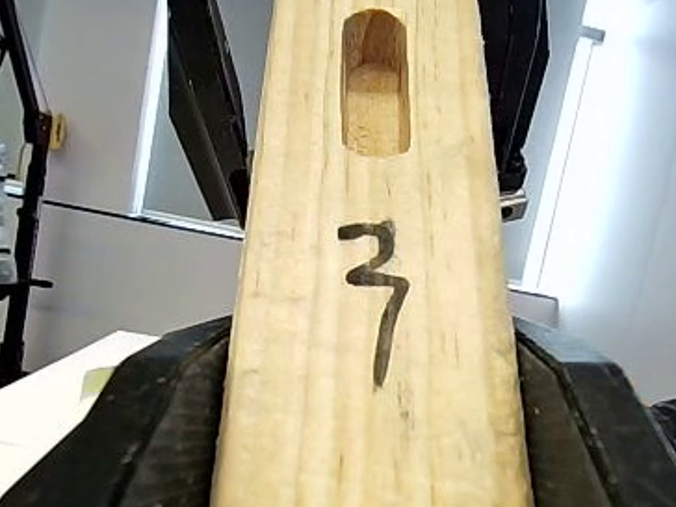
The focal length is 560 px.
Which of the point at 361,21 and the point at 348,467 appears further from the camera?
the point at 361,21

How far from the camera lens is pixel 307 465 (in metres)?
0.067

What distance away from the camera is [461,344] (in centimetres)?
7.4

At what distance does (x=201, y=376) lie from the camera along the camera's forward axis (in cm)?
7.3

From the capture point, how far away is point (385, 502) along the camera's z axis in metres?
0.065

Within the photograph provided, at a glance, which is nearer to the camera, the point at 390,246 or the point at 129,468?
the point at 129,468

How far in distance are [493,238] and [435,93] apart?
2.7 cm

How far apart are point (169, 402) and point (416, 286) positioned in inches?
1.38

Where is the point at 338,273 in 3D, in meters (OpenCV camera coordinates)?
(0.000, 0.003, 0.080)

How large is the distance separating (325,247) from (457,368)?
1.00 inches

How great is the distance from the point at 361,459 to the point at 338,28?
7.2 centimetres

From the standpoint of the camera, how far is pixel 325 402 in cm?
7.1

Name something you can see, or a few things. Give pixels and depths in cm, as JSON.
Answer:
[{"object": "leg", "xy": [374, 353], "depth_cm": 7.4}]

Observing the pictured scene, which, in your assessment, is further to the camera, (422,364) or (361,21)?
(361,21)

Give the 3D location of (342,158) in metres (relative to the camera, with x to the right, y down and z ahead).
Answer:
(0.001, -0.015, 0.089)

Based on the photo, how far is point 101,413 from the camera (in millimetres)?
65

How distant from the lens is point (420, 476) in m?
0.066

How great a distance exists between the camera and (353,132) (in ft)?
0.315
